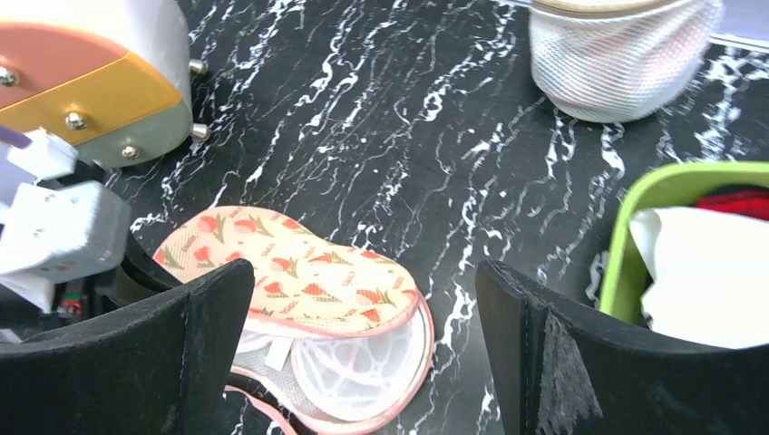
[request] Left of the end effector or right of it, where's the white garment at (703, 266)?
[reply] right
[request] find the forward offset of the green bin at (635, 236) from the fingertips along the gripper's axis
Measure in cm.
[reply] approx. 10.4 centimeters
[request] How far sideways must you move the gripper to be aligned with the green bin at (635, 236) in cm?
[reply] right by 21.0 centimeters
[request] Determine if the end effector, advanced 3 centimeters along its pointing direction, would still be short of the white garment at (703, 266).
[reply] yes
